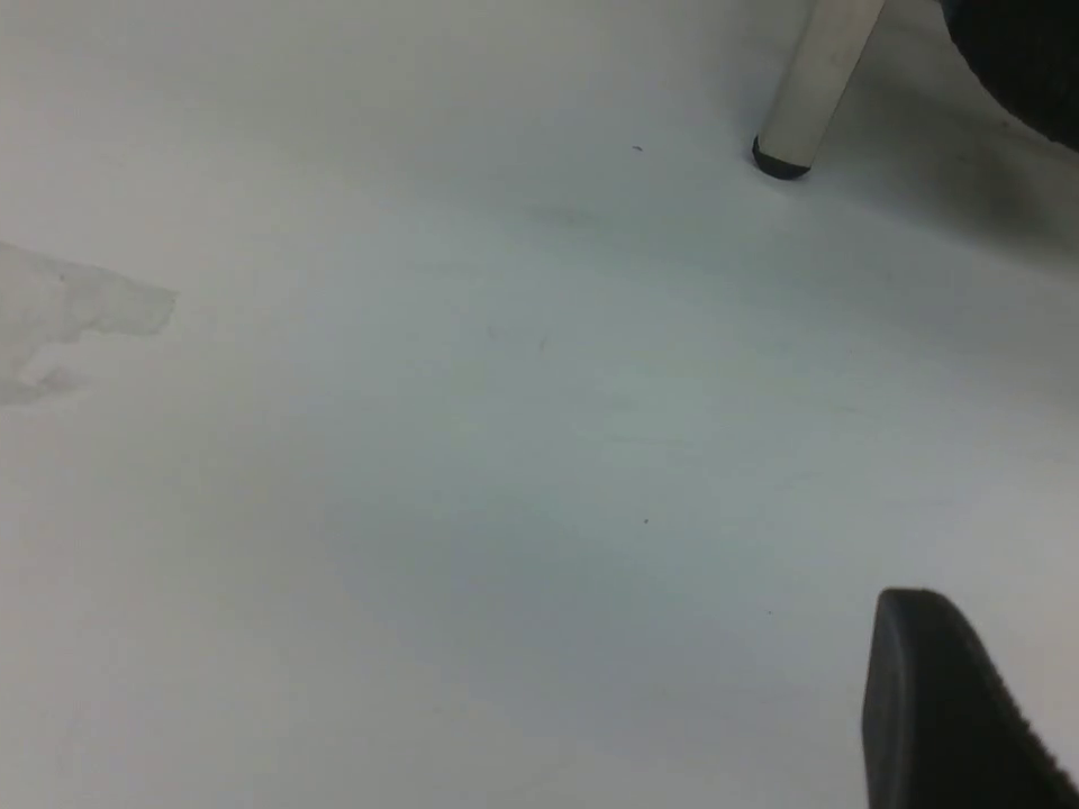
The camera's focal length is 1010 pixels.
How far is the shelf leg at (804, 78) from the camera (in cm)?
31.6
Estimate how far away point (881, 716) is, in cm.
10.8
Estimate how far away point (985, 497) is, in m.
0.281
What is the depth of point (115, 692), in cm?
18.1
